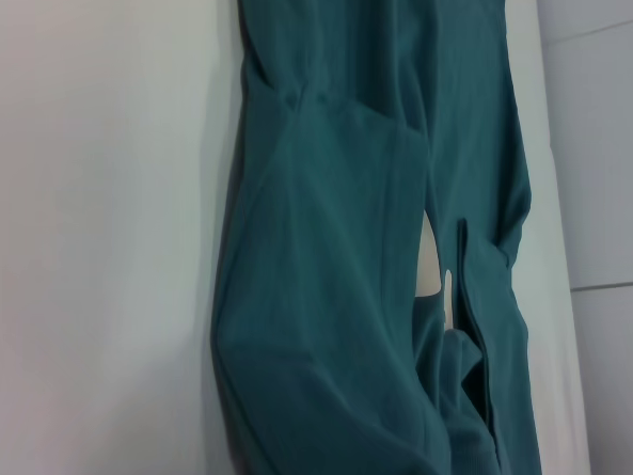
Q: Work out whether point (501, 73) or point (13, 63) is the more distant one.
(1) point (501, 73)
(2) point (13, 63)
A: 1
Q: From this vantage point, how far off is point (446, 316)?
(1) 22.2 centimetres
(2) 38.6 centimetres
(3) 12.7 centimetres
A: 2
Q: Is it point (80, 224) or point (13, 375) that's closer to the camera?
(1) point (80, 224)
(2) point (13, 375)
A: 2
Q: Quick check: how far is point (359, 381) from point (80, 224)?
(1) 12.1 centimetres
(2) 6.5 centimetres
(3) 22.5 centimetres
(4) 3.5 centimetres
A: 1
